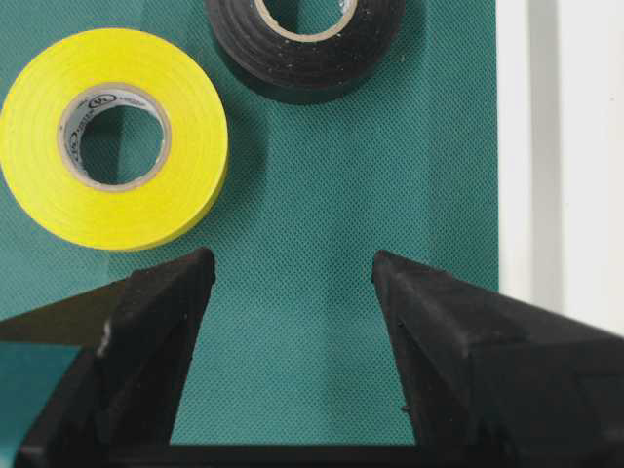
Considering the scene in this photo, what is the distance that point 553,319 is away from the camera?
100mm

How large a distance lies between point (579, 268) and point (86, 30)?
0.666 ft

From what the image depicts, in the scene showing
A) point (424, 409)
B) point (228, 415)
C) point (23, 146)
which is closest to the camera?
point (424, 409)

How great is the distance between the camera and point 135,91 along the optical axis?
8.33 inches

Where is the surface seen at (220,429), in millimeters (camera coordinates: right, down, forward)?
(-31, 66, 225)

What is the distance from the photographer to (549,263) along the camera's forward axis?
23.7 centimetres

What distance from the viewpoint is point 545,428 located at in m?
0.078

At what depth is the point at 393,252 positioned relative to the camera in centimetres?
23.6

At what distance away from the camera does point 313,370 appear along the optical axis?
0.755 feet

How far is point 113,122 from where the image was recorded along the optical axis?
0.749 ft

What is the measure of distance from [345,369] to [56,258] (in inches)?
4.35

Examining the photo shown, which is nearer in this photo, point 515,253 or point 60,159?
point 60,159

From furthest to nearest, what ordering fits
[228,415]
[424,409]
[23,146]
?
[228,415]
[23,146]
[424,409]

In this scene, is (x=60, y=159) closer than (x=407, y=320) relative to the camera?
No

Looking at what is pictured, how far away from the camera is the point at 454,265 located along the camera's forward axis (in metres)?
0.237

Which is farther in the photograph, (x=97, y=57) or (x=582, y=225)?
(x=582, y=225)

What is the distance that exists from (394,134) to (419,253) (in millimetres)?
46

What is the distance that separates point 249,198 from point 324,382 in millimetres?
73

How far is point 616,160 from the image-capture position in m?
0.244

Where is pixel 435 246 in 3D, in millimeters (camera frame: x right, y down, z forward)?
(48, 1, 237)

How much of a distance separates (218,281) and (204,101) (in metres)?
0.063

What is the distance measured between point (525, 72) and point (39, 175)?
0.177 meters

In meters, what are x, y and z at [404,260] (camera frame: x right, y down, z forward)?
(0.021, 0.004, 0.141)
